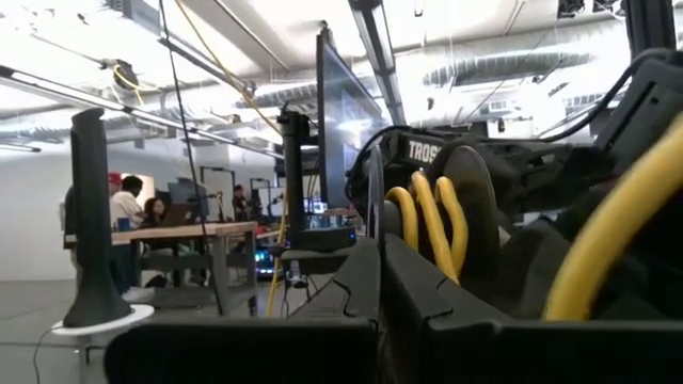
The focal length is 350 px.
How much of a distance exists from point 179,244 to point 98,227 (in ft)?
4.519

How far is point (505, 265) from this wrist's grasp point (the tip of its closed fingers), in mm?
83

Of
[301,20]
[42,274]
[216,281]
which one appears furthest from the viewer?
[42,274]

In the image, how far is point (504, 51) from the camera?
12.912 feet

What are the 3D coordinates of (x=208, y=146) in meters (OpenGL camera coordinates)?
(-1.927, 0.692, -4.899)

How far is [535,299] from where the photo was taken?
14.1 cm

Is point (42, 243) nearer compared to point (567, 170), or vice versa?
point (567, 170)

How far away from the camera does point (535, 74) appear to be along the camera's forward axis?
13.899ft

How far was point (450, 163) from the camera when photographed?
18.1 cm

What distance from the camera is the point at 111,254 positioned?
1636 mm

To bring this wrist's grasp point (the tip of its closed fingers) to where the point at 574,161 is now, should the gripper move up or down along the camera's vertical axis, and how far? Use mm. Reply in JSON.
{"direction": "up", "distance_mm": 41}

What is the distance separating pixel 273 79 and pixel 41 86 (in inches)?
93.34

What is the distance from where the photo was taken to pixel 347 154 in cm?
99.4

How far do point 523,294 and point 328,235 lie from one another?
2.586 feet

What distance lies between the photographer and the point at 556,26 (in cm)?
386.1

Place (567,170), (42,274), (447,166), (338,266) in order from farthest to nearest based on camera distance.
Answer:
(42,274)
(338,266)
(567,170)
(447,166)

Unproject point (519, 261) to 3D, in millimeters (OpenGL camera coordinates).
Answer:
(79, -30, -156)

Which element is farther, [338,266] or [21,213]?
[21,213]

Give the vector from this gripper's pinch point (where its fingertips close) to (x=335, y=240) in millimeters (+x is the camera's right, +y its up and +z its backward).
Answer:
(-33, -101, -812)

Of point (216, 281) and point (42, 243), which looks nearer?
point (216, 281)

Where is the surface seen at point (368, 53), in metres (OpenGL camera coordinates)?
(0.200, 1.161, -2.829)

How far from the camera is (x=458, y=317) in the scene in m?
0.060

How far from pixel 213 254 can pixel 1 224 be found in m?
3.796

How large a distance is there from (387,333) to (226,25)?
13.191 ft

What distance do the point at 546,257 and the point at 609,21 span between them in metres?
5.026

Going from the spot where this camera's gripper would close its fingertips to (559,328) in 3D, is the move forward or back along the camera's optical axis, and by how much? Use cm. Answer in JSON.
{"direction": "back", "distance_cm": 7.5}

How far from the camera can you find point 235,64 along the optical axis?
4221mm
